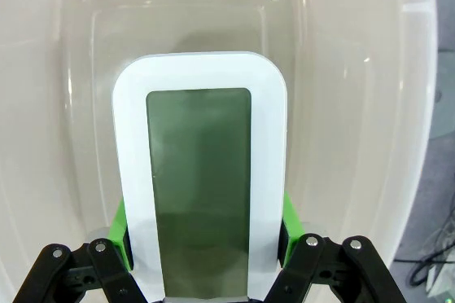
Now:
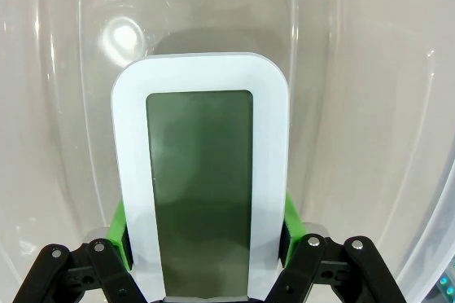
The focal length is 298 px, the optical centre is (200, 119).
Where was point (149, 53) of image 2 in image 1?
hidden
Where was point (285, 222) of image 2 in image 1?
on the gripper
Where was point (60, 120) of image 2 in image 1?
[73, 131]
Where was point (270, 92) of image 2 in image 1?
moved
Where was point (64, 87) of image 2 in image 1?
[77, 102]
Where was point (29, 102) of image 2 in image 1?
[46, 115]
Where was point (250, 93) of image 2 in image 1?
moved
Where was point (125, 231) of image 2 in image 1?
on the gripper
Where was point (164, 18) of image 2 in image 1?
[160, 46]
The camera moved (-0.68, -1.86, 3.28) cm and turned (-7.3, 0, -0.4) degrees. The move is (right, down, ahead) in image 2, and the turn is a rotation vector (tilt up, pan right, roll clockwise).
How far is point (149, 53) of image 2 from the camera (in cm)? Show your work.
Same point in image 1: hidden, so can't triangulate
Depth ≈ 15.1 cm
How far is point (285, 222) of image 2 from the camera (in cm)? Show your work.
Same point in image 1: it moves with the camera, so can't triangulate
Depth ≈ 11.2 cm
